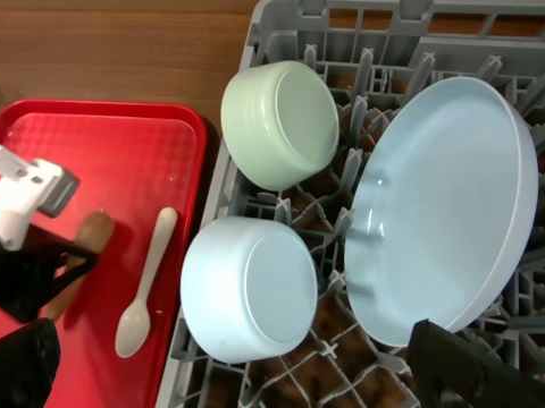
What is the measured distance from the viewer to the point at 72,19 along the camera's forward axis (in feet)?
1.698

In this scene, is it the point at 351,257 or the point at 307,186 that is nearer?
the point at 351,257

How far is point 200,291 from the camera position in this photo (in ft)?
0.826

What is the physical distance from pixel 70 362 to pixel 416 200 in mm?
366

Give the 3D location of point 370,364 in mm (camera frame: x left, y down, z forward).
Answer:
(-87, 144, 339)

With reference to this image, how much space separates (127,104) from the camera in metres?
0.440

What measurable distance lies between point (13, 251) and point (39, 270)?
0.025 m

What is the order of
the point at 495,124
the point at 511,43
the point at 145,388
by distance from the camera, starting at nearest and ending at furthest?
the point at 495,124
the point at 145,388
the point at 511,43

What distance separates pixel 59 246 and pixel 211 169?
0.177m

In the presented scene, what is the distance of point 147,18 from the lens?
0.506 meters

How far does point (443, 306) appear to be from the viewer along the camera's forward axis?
0.803 feet

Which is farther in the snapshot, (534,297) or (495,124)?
(534,297)

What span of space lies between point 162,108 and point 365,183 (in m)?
0.252

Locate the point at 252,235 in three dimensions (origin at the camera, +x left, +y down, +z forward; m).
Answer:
(0.015, 0.023, 0.273)

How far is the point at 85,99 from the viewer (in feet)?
1.535

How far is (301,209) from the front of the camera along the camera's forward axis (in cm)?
38.8

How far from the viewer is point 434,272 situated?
27.2 centimetres

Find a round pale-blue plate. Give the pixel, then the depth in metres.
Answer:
(442, 193), 0.287 metres
